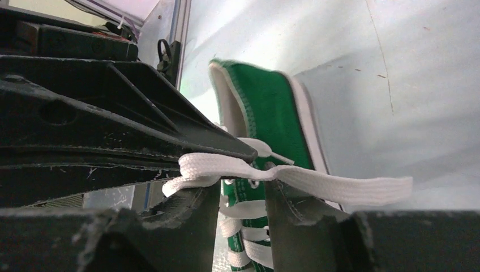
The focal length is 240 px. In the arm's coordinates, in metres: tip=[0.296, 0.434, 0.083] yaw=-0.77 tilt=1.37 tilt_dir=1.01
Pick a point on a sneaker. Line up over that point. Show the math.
Sneaker: pixel (262, 97)
Going straight down, the gripper lands at: (307, 181)
Offset right in the image ~ 0.002 m
Offset up in the image ~ 0.055 m
Image right, in the arm's axes = (cos(yaw), sin(yaw)) = (cos(-0.77), sin(-0.77)) = (0.718, -0.696)
Image up, in the arm's axes = (-sin(yaw), cos(yaw)) = (0.696, 0.718)
Move = offset right * image right + offset up * image up = 0.002 * (0.718, -0.696) + 0.055 * (0.696, 0.718) = (0.040, 0.038) m
Target = tip + move = (0.296, 0.434) + (0.040, 0.038) = (0.336, 0.472) m
Distance to move = sqrt(0.040**2 + 0.038**2) = 0.055 m
Already lined up (within 0.02 m)? 0.055 >= 0.02, so no
